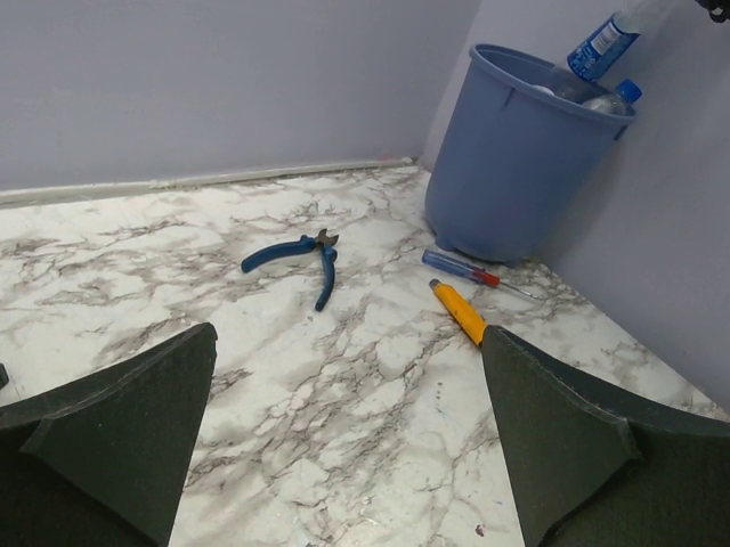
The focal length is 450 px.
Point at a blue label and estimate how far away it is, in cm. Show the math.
Pixel: (591, 59)
Edge pixels: (589, 36), (614, 60)
Span in the image = √((614 - 589)² + (60 - 36)²) = 35 px
Real span ≈ 4.9 cm
Distance = focal length · real span / span in the image = 450 · 4.9 / 35 = 63.0 cm
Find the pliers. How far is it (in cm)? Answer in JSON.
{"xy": [325, 242], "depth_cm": 61.3}
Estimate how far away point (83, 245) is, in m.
0.507
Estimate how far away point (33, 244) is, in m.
0.488
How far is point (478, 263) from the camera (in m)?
0.721
